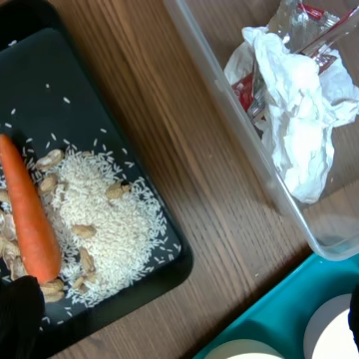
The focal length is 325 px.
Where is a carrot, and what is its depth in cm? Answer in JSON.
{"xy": [27, 208], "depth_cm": 27.9}
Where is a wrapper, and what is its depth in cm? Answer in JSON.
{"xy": [315, 24], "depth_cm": 28.9}
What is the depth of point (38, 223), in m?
0.282
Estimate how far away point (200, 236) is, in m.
0.318
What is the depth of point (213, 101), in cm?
30.9
